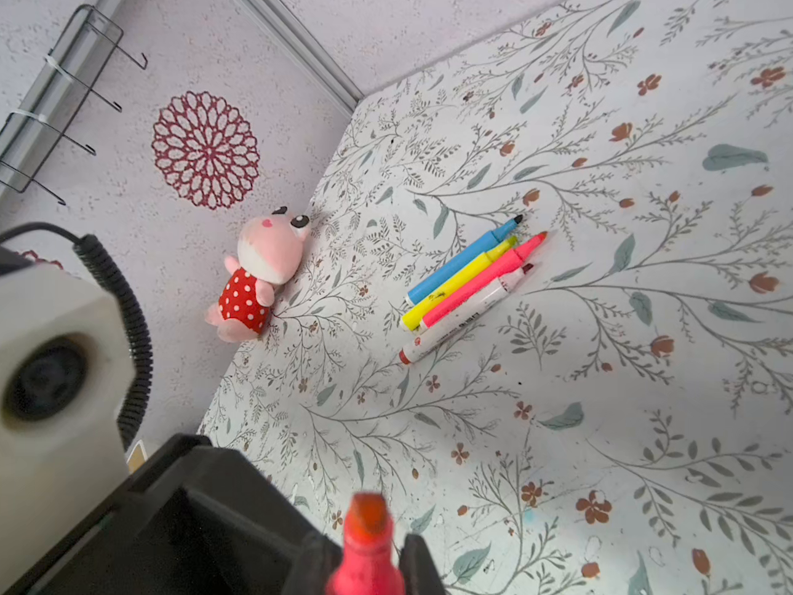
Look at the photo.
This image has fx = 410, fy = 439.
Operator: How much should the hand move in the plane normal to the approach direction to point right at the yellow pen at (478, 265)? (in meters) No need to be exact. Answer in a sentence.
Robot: It's 0.10 m right and 0.03 m down.
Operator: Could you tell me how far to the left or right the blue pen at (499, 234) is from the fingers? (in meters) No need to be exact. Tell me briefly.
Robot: 0.12 m right, roughly.
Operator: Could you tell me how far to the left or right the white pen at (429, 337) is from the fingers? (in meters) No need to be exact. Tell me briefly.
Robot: 0.06 m right, roughly.
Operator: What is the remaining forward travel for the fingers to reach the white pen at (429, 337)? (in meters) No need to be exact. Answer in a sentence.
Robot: That'd be 0.25 m.
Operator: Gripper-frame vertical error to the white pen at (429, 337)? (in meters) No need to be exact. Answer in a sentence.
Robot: Move 0.08 m down.
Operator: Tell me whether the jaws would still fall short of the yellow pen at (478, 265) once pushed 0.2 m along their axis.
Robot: yes
